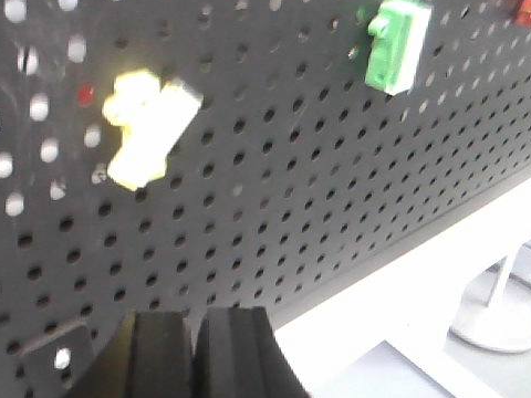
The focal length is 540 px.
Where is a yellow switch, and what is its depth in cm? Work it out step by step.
Pixel: (146, 125)
Opposite edges: (111, 179), (163, 84)
Size in the image = √((163 - 111)² + (179 - 84)²) = 108 px
Physical size ≈ 3.9 cm
Depth = focal length · physical size / size in the image = 540 · 3.9 / 108 = 19.5 cm
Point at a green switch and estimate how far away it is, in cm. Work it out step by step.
Pixel: (395, 42)
Opposite edges: (373, 38), (422, 51)
Size in the image = √((422 - 373)² + (51 - 38)²) = 51 px
Physical size ≈ 2.1 cm
Depth = focal length · physical size / size in the image = 540 · 2.1 / 51 = 22.2 cm
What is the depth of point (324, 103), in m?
0.248
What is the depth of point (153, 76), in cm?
19.1
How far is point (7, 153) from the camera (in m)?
0.177
